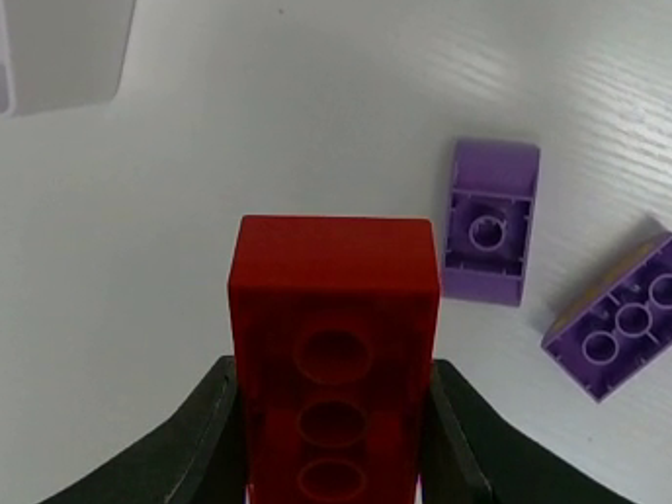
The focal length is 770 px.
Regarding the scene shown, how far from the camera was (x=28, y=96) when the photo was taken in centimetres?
26.4

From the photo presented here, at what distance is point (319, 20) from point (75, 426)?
0.225 m

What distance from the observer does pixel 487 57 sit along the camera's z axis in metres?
0.290

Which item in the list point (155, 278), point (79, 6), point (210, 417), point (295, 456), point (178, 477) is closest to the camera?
point (178, 477)

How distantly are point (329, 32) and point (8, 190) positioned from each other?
0.165m

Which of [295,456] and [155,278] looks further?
[155,278]

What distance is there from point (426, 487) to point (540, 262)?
0.189 meters

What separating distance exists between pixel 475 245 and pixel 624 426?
0.335 feet

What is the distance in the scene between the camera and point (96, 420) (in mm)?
370

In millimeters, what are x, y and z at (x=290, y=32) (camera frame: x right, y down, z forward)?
(-18, -87, 305)

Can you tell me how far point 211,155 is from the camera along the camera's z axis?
32.4cm

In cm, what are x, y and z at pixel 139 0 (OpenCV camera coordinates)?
(-8.0, -10.2, 31.5)

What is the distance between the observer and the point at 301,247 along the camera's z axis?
0.403 ft

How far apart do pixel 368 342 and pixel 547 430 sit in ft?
0.733

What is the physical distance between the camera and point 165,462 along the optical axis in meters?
0.092

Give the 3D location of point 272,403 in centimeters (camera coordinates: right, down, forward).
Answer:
(-1.1, 2.5, 12.9)

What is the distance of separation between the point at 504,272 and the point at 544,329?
0.039 m

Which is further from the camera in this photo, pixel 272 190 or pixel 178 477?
pixel 272 190

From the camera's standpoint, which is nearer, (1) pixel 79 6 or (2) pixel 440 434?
(2) pixel 440 434

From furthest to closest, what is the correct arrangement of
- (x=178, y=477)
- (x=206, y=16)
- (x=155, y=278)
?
1. (x=155, y=278)
2. (x=206, y=16)
3. (x=178, y=477)

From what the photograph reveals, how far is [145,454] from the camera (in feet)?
0.314

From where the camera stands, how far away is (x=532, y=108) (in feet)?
0.952

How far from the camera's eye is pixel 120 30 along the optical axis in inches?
12.12
